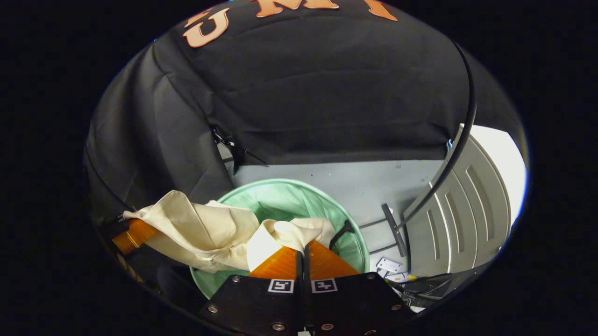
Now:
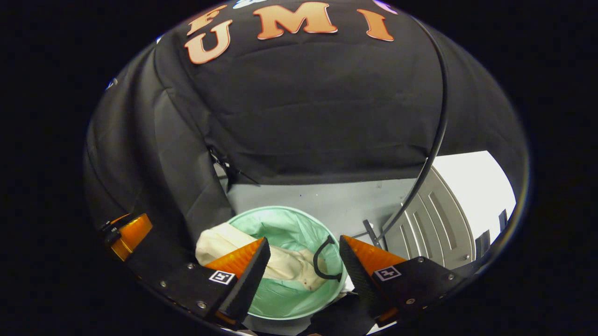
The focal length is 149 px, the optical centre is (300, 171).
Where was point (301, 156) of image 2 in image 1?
[312, 132]
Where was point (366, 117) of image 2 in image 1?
[382, 88]
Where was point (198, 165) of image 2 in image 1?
[200, 145]
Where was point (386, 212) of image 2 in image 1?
[408, 195]
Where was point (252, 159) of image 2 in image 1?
[259, 138]
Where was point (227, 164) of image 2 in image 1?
[231, 143]
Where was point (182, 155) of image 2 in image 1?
[182, 135]
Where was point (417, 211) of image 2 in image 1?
[451, 192]
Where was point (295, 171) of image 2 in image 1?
[306, 149]
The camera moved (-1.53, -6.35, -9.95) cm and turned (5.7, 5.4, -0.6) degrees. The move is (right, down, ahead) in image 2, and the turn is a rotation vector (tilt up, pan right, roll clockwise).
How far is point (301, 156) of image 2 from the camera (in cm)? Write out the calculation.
Same point in image 1: (312, 132)
Lens distortion: too large to triangulate
Depth by eye: about 98.7 cm
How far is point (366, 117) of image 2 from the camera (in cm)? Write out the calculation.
Same point in image 1: (382, 88)
Lens distortion: too large to triangulate
Depth by eye: about 73.7 cm
